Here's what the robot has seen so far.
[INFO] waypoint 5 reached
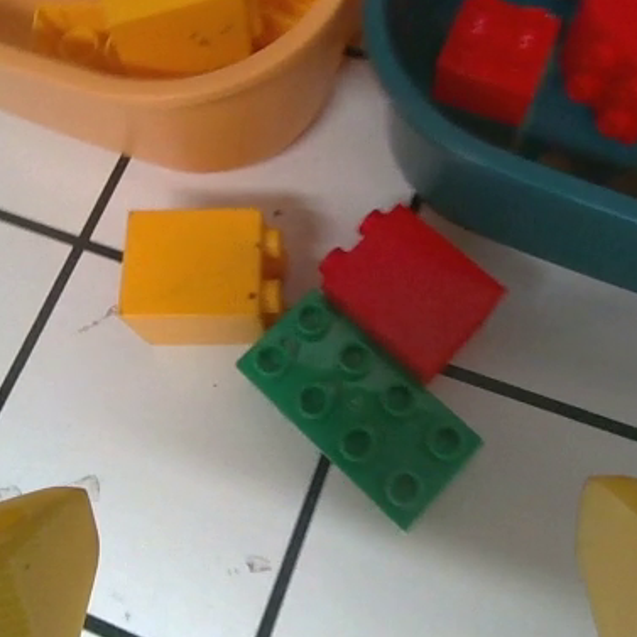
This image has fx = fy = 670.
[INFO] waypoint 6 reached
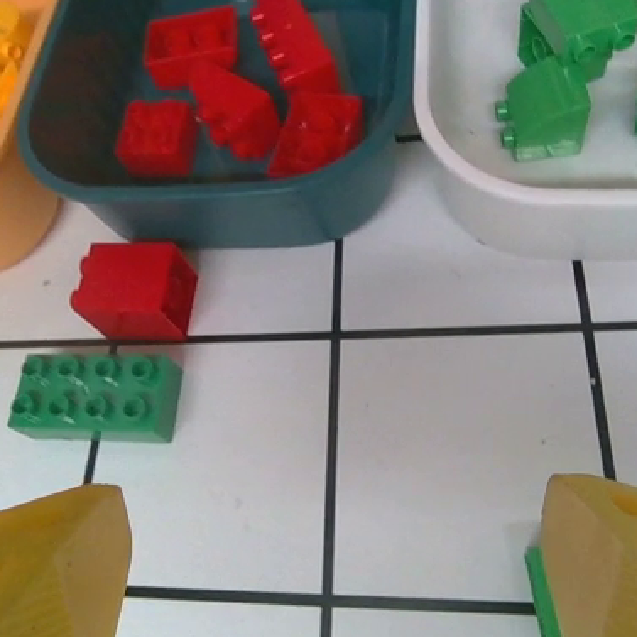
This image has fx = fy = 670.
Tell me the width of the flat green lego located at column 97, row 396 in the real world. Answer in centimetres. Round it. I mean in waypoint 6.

3

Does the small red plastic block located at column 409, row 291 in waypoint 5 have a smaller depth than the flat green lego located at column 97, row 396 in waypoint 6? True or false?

true

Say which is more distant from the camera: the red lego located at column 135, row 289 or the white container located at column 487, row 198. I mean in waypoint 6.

red lego

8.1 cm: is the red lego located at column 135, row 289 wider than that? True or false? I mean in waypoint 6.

false

